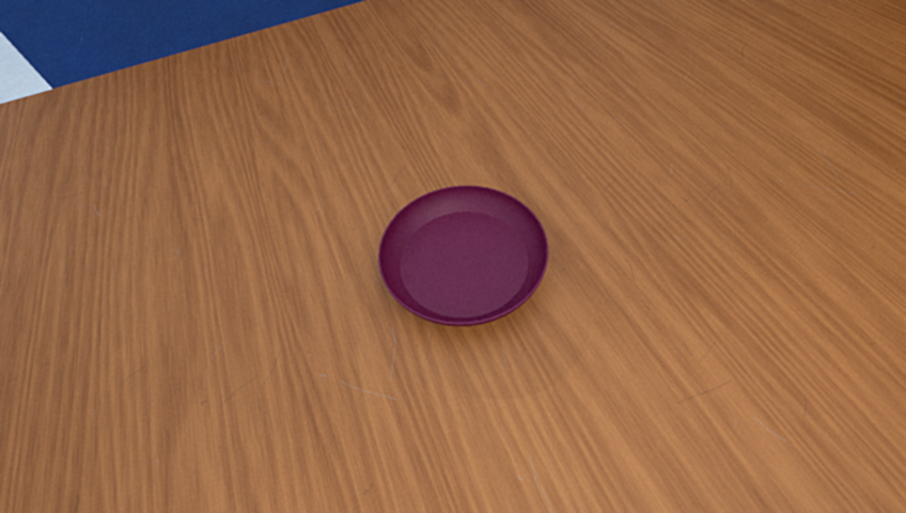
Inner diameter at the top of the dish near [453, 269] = 9.9 cm
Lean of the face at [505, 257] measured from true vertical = 90°
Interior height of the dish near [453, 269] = 1.4 cm
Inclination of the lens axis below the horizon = 55°
